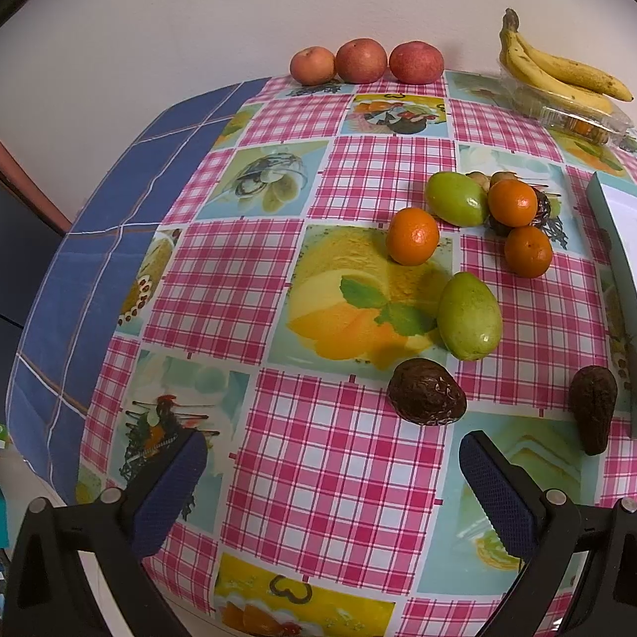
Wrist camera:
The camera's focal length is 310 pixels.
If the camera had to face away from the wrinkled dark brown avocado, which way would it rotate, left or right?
Left.
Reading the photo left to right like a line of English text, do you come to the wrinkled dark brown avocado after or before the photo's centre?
After.
